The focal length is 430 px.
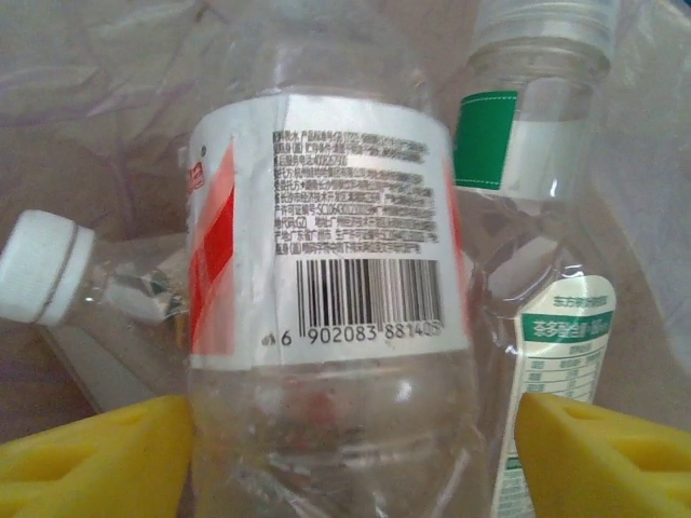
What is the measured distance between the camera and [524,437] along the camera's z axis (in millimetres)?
90

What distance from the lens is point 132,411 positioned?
8.2 cm

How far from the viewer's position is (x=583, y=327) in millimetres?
115

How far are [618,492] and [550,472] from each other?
20 millimetres

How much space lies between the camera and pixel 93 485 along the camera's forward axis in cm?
6.0

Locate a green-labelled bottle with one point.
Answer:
[518, 140]

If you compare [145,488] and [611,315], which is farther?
[611,315]

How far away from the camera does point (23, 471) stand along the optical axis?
0.065m

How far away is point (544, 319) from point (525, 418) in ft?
0.104

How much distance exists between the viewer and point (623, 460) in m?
0.062

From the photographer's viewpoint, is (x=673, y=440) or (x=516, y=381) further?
(x=516, y=381)

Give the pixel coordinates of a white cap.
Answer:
(41, 267)

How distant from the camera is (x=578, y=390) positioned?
0.389ft

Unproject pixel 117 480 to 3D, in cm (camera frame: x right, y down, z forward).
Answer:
(-3.6, 3.5, 6.6)

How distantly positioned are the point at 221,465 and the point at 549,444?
2.50 inches

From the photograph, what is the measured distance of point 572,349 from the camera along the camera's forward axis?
11.4 cm

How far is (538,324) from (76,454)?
10.5 cm

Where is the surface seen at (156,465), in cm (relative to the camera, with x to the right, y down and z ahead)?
(-3.5, 3.9, 7.8)

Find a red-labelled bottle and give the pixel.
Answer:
[334, 271]

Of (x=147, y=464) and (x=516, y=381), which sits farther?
(x=516, y=381)
